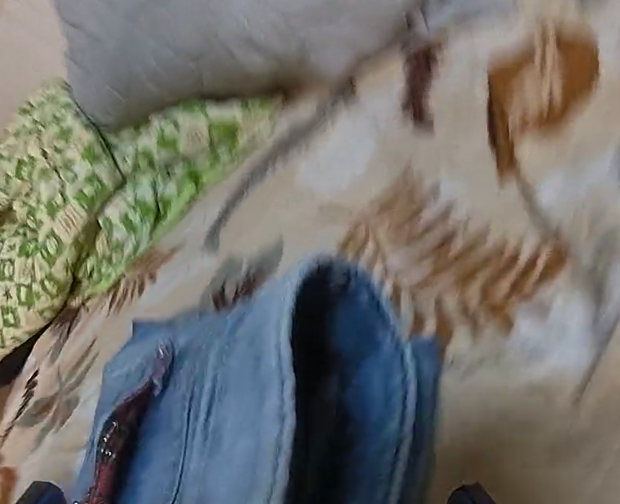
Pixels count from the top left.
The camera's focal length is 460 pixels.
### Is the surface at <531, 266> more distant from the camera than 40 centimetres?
No.

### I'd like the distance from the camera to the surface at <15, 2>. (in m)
I'd say 0.753 metres.

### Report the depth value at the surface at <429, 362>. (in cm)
Estimated at 20.7 centimetres.

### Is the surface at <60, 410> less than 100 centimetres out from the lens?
Yes.

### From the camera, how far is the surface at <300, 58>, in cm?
It's 42.4 centimetres away.

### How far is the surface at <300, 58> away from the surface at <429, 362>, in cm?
Straight line: 32.9 centimetres.

